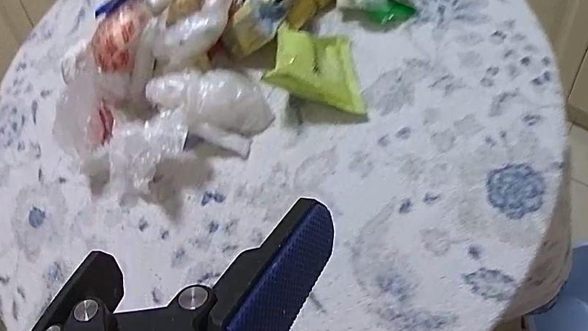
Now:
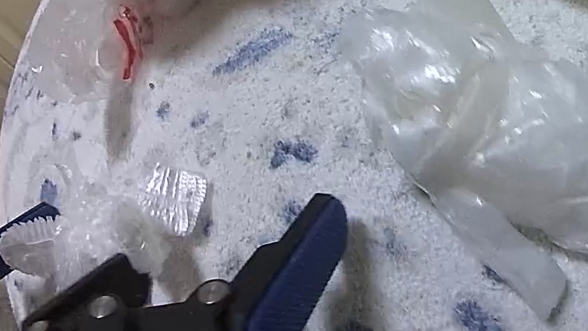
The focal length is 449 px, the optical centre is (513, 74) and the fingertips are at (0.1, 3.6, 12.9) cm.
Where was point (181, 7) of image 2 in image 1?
[142, 108]
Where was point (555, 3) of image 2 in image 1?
[344, 130]
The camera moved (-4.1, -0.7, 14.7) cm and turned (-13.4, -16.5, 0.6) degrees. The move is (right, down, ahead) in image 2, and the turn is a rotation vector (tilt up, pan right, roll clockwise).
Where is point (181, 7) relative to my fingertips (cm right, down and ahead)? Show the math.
Same point in image 1: (142, 108)
Lens distortion: too large to triangulate
Estimated depth ≈ 16.0 cm
Right of the camera ≈ -15.0 cm
Down from the camera ≈ -3.0 cm
Offset = (right, down, depth) - fingertips = (-15.0, -3.0, 16.0) - (0.1, 3.6, 12.9) = (-15.1, -6.6, 3.1) cm
Is that point where the fingertips would close? no
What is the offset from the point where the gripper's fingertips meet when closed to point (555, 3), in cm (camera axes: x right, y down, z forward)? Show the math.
Same point in image 1: (344, 130)
Lens distortion: too large to triangulate
Estimated depth ≈ 15.0 cm
Right of the camera = (x - centre x) × depth / focal length = (555 - 513) × 15.0 / 449 = 1.4 cm
Down from the camera = (y - centre y) × depth / focal length = (3 - 74) × 15.0 / 449 = -2.4 cm
Offset = (right, down, depth) - fingertips = (1.4, -2.4, 15.0) - (0.1, 3.6, 12.9) = (1.3, -6.0, 2.1) cm
Is that point where the fingertips would close? no
